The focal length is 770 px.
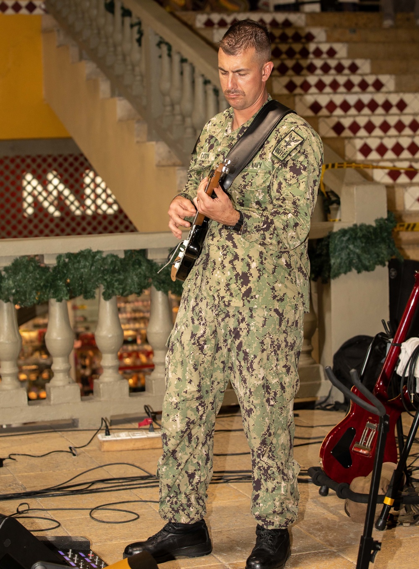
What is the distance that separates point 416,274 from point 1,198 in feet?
24.5

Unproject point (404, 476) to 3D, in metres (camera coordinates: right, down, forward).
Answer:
(0.77, 0.75, 3.04)

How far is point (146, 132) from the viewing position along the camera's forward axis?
6699 millimetres

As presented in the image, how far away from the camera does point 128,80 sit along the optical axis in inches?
269

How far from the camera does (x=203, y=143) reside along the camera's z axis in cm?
267

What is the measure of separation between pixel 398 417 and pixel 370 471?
257 mm

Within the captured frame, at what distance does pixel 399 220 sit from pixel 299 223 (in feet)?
14.9

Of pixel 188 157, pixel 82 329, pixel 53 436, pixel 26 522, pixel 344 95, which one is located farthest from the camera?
pixel 82 329

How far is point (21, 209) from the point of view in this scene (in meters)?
9.72

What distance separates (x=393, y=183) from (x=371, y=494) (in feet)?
18.7

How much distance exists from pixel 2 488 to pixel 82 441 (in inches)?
31.0

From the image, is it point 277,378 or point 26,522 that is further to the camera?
point 26,522

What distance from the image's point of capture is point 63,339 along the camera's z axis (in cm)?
443

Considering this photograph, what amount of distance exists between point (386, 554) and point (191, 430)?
0.83 metres

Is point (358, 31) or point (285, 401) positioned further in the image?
point (358, 31)

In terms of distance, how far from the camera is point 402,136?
7.74 m

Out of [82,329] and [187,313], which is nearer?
[187,313]

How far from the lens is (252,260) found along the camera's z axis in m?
2.48

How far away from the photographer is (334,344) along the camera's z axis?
15.7 feet

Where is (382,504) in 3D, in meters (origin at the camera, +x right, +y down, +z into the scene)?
(0.70, 0.89, 3.12)

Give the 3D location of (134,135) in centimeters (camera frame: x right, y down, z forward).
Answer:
(-66, -131, 678)

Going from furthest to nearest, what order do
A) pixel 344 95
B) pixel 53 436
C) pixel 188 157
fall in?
pixel 344 95, pixel 188 157, pixel 53 436

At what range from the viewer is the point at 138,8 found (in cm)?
648
